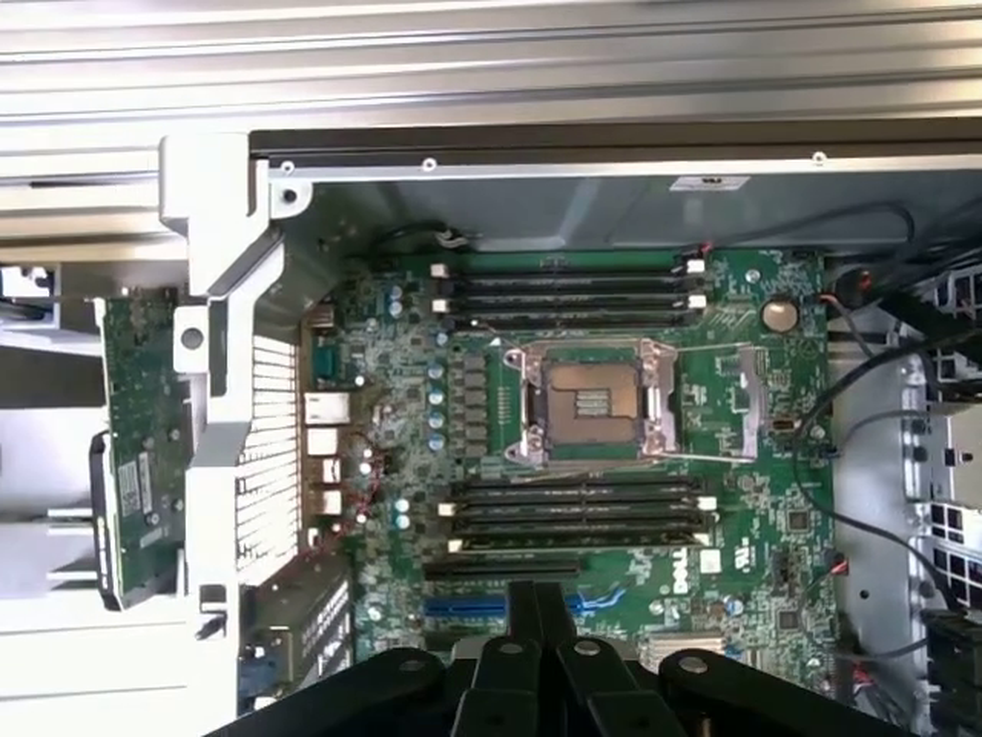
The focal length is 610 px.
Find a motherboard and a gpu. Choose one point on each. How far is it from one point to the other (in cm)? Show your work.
Motherboard: pixel (737, 508), depth ≈ 35.5 cm
Gpu: pixel (140, 446), depth ≈ 30.7 cm
Gap in the image plane ≈ 32.8 cm
Depth gap = 35.5 − 30.7 = 4.8 cm
Straight-line distance = √(gap in the image plane² + depth gap²) = √(32.8² + 4.8²) = 33.1 cm
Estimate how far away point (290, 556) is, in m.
0.305
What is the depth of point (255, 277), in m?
0.224
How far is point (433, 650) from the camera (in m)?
0.351
